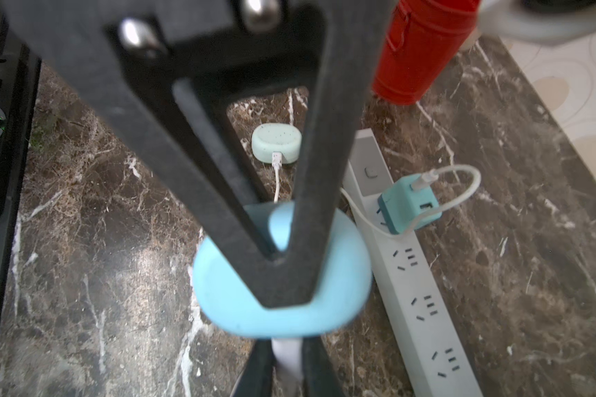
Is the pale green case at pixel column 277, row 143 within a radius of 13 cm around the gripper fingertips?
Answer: no
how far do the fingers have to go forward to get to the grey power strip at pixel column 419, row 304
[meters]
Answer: The approach depth from the fingertips to the grey power strip at pixel column 419, row 304 is about 0.090 m.
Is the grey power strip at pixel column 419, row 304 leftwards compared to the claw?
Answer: no
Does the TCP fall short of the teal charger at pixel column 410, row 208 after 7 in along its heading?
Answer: no
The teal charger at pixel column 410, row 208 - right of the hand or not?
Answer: yes
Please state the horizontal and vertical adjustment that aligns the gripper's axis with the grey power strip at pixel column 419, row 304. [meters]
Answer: Aligning the claw with the grey power strip at pixel column 419, row 304 in gripper coordinates takes 0.120 m to the right and 0.082 m down.
